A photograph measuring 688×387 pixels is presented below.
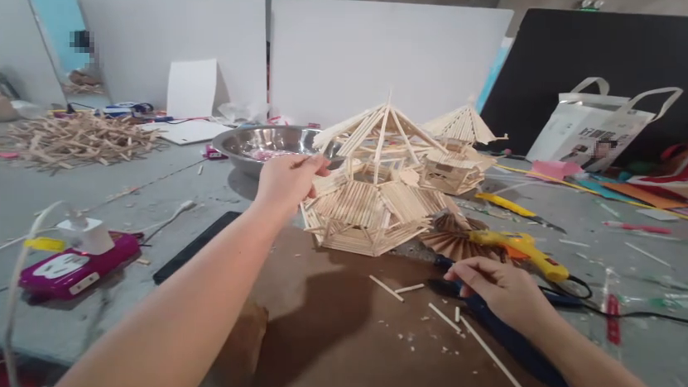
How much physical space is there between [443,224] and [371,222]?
20.1 cm

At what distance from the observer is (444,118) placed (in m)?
0.591

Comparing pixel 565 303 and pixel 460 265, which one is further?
pixel 565 303

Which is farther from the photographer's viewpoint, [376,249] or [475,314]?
[376,249]

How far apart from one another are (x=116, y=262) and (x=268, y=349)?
0.243m

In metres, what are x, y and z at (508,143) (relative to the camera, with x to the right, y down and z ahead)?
(0.632, -0.256, 0.980)

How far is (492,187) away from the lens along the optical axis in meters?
0.691

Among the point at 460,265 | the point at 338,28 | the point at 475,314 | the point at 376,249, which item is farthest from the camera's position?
the point at 338,28

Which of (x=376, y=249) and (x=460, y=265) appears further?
(x=376, y=249)

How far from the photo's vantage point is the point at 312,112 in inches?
41.48

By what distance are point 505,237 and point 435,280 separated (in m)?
0.157

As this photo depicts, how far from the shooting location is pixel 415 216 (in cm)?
37.6

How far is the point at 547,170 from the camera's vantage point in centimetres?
74.2

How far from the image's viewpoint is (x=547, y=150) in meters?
0.852

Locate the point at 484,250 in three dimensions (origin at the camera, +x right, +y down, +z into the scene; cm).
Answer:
(22.6, 11.9, 44.5)

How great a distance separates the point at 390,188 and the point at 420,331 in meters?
0.218

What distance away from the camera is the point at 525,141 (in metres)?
0.950

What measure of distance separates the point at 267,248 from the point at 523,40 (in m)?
1.065

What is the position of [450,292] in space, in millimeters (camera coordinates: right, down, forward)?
(138, 168, 367)

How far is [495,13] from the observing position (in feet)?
2.316

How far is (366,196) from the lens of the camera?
1.213 feet

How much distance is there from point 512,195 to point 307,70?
880 millimetres

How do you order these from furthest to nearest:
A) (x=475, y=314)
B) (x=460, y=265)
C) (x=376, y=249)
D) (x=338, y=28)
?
1. (x=338, y=28)
2. (x=376, y=249)
3. (x=475, y=314)
4. (x=460, y=265)
